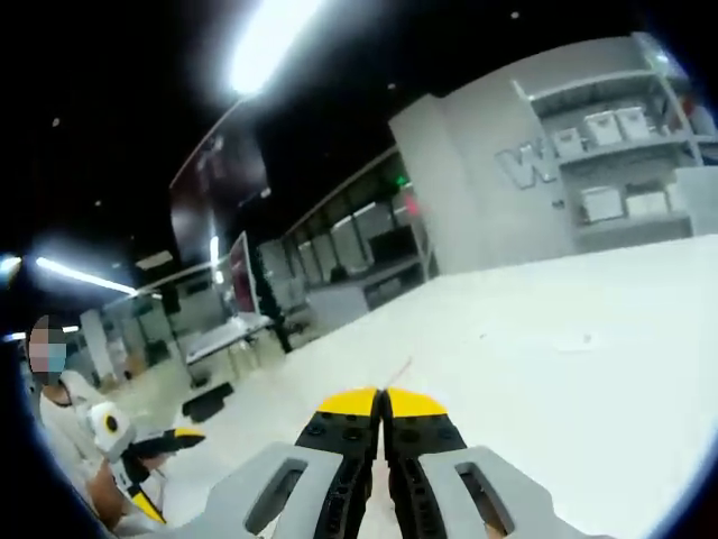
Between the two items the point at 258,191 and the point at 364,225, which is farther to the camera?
the point at 364,225

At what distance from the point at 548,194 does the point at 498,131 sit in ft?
2.88

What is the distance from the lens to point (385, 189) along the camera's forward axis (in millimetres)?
3734

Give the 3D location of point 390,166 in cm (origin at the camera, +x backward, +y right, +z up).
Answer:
(-353.7, 24.6, 180.9)

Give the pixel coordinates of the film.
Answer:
(395, 372)

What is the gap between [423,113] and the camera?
230.3 cm

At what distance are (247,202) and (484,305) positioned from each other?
666 mm

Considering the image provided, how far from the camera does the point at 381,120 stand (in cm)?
285.9

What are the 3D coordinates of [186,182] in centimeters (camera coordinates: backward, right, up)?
(-60.6, -68.7, 35.1)

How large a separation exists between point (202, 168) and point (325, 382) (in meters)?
0.74

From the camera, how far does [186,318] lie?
10.838 ft

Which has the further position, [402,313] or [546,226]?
[546,226]

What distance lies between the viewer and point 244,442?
10.61 inches

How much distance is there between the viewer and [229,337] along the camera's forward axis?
545 mm

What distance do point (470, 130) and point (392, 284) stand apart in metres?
2.04

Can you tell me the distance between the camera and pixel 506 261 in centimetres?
243.4

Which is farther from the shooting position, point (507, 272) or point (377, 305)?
point (377, 305)

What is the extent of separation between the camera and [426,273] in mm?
2887
